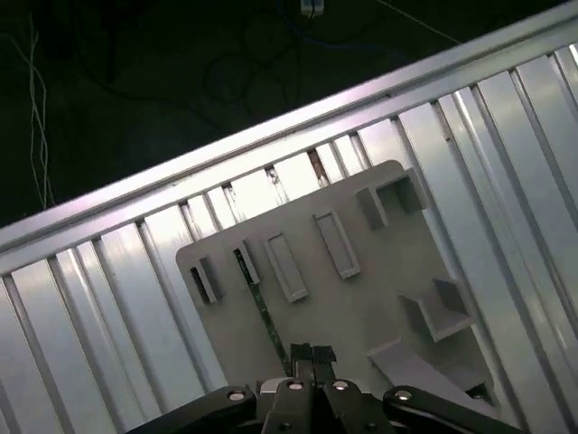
Between the memory stick at <262, 309> and the point at <393, 229>, how far is it, in centimetres? Leave out the unit. 12.8
Between the tray at <362, 297> and the point at <375, 221>, how far is it, in centimetres? Leave out the unit. 6.6
Between the point at <338, 358> and the point at <334, 229>, how far is it, in centimetres? Leave out the unit. 10.8
